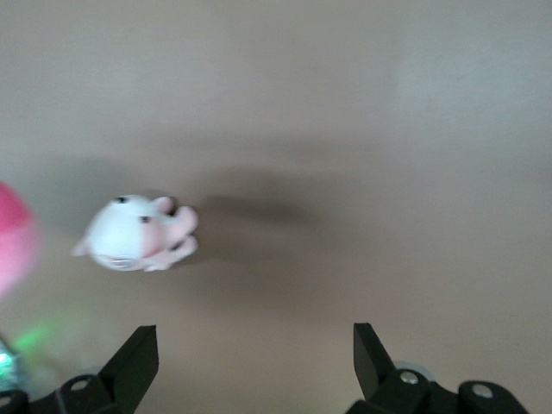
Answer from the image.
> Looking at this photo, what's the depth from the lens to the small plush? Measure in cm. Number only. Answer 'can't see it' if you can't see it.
47.6
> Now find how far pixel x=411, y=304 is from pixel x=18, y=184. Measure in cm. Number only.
82.9
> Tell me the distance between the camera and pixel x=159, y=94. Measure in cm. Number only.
56.3
